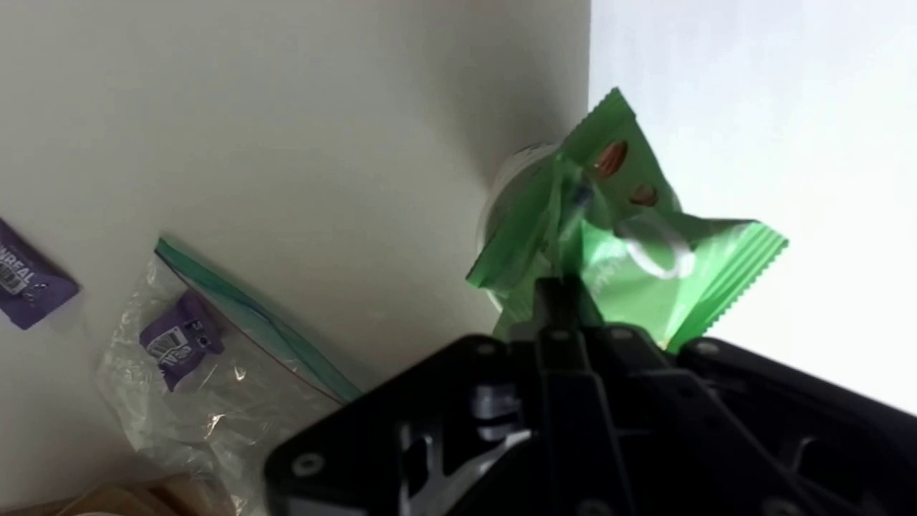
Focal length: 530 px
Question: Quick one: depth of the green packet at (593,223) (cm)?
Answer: 15.6 centimeters

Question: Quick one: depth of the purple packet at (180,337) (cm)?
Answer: 35.1 centimeters

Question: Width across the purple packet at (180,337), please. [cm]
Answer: 4.6 centimeters

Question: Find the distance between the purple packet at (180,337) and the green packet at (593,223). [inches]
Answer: 12.1 inches

